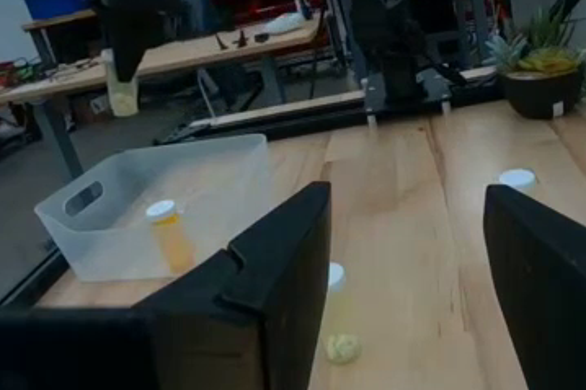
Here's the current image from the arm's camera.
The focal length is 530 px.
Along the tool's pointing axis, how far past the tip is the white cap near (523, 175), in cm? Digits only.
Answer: 26.3
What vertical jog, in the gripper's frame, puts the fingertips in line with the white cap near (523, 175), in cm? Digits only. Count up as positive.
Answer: -11.8
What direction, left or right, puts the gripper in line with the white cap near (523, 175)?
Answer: right
